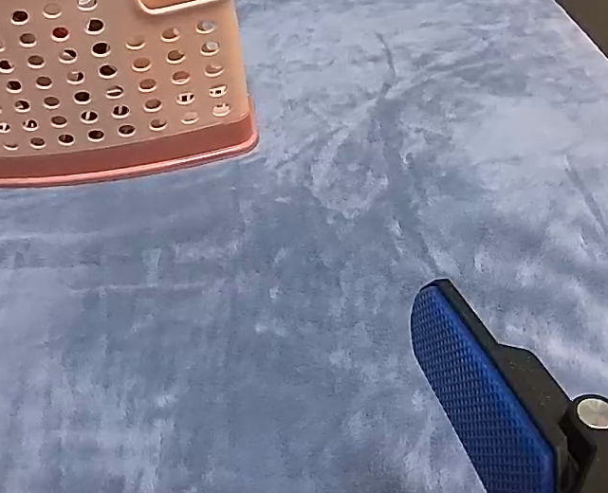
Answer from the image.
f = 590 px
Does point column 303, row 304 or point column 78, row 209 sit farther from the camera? Point column 78, row 209.
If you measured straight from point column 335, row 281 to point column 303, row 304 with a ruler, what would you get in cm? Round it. 2 centimeters.
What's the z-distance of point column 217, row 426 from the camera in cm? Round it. 24 centimeters.
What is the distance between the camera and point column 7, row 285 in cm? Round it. 29 centimeters.
